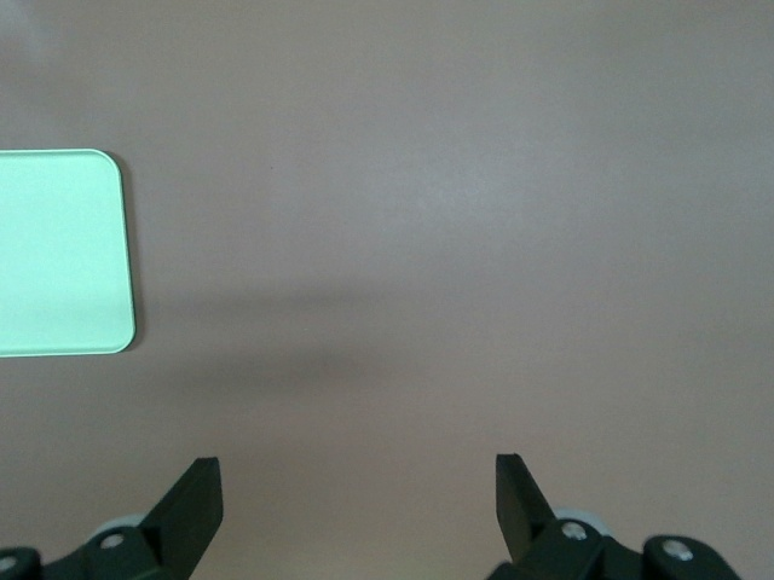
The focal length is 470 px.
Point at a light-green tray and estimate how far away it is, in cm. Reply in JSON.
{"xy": [65, 284], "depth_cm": 61.1}
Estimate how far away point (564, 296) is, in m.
0.633
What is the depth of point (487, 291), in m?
0.630
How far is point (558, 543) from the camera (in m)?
0.100
